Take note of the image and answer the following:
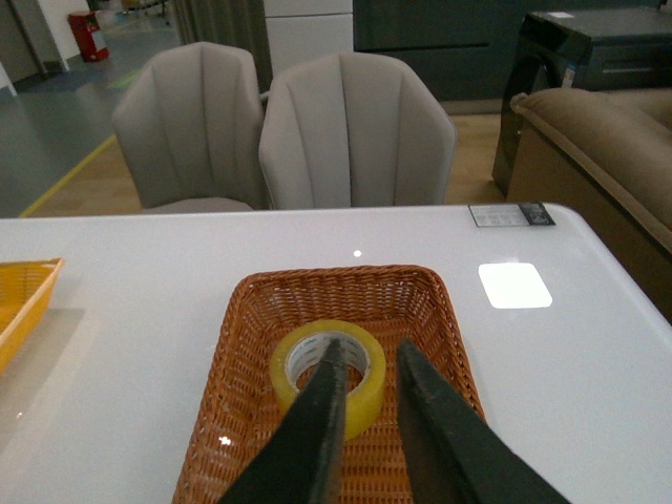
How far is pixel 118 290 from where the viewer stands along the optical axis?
0.60m

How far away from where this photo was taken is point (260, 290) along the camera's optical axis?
498mm

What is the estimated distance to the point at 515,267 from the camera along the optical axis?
0.62 metres

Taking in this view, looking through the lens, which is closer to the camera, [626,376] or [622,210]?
[626,376]

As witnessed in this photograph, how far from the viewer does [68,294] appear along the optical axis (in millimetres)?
597

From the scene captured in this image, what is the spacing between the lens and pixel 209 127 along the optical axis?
1308mm

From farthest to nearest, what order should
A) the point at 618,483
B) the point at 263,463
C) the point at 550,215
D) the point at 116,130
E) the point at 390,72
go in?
the point at 116,130, the point at 390,72, the point at 550,215, the point at 618,483, the point at 263,463

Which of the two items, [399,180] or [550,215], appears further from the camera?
[399,180]

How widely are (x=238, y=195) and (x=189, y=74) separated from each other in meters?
0.39

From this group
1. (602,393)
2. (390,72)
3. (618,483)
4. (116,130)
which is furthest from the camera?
(116,130)

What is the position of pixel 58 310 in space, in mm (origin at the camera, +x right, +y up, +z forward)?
(-384, -74, 573)

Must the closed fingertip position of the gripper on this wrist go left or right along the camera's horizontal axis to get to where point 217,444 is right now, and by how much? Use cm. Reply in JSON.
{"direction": "left", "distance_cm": 10.7}

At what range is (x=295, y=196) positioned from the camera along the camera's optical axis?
1033 millimetres

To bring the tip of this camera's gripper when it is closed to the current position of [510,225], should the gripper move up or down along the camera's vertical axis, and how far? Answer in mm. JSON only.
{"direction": "up", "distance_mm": 76}

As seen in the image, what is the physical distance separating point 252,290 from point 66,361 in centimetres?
24.9

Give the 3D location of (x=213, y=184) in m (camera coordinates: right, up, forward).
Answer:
(-0.413, 0.244, 1.410)

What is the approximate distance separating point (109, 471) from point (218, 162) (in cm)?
109.2

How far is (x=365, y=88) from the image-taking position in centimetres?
102.7

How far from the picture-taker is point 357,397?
1.209 feet

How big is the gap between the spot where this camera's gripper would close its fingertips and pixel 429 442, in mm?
34

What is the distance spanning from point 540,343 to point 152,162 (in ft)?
4.07

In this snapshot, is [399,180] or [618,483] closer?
[618,483]

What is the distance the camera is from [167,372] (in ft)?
1.58

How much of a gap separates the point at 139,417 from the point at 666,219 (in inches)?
40.53

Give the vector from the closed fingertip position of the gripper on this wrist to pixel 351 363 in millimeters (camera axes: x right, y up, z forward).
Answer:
(8, -91, 343)

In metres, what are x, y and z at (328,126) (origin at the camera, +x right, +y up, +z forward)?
(-0.020, 0.328, 1.054)

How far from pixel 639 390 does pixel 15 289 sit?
785mm
